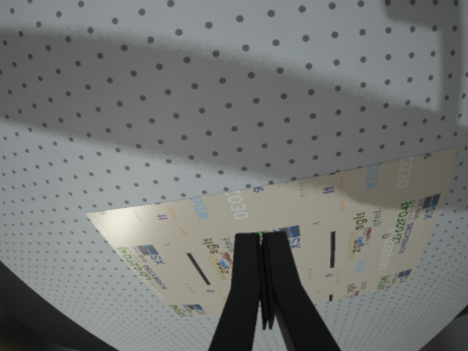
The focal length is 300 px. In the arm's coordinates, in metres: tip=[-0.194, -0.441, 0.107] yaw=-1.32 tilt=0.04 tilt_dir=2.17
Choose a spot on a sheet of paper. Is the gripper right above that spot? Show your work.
Sheet of paper: at (319, 217)
Spot straight below the gripper: (252, 127)
Offset right in the picture ≈ 0.054 m
Offset up in the picture ≈ -0.079 m
Picture right, in the arm's axes = (cos(yaw), sin(yaw)) = (cos(-1.32), sin(-1.32)) = (0.248, -0.969)
Picture up, in the arm's axes = (-sin(yaw), cos(yaw)) = (0.969, 0.248)
Move = offset right × picture right + offset up × picture up = 0.054 × (0.248, -0.969) + (-0.079) × (0.969, 0.248) = (-0.063, -0.072) m
Goal = tip + move = (-0.194, -0.441) + (-0.063, -0.072) = (-0.257, -0.513) m
Distance to move = √((-0.063)² + (-0.072)²) = 0.096 m
Lined up (within 0.02 m)? 0.096 ≥ 0.02, so no
